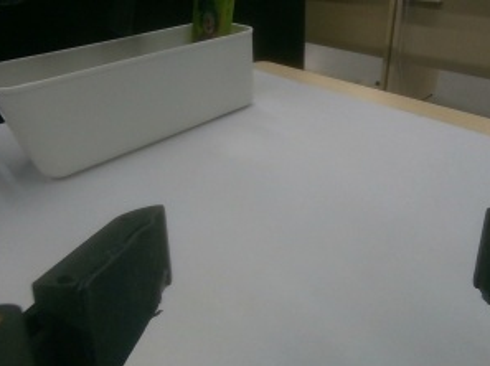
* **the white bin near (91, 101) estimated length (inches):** 10.1
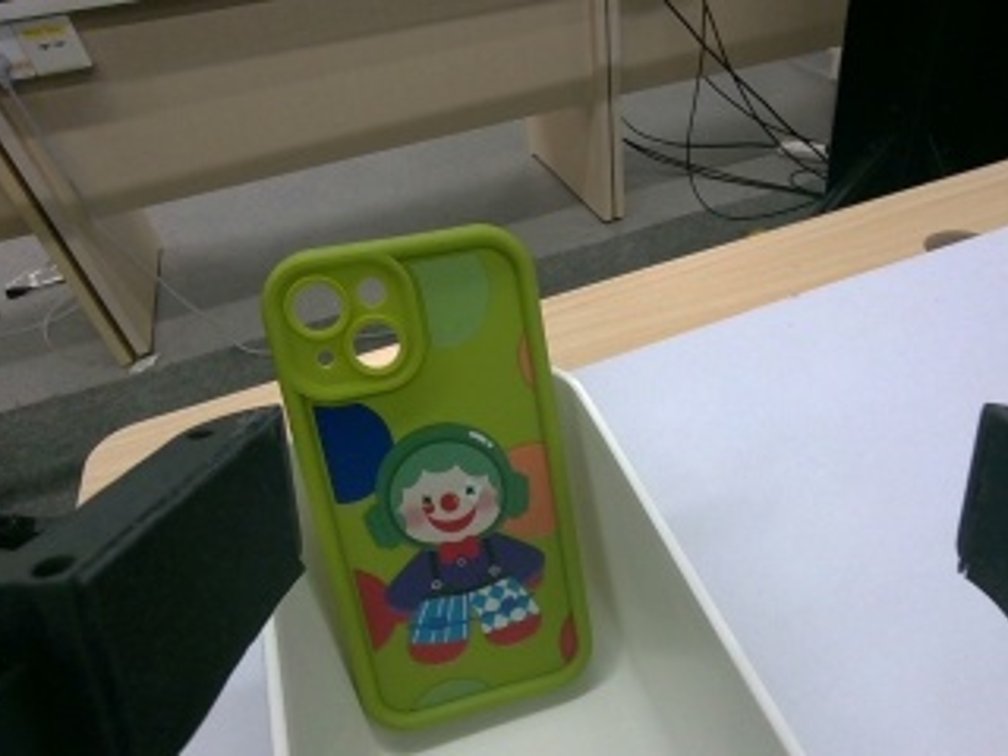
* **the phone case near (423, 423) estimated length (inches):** 5.9
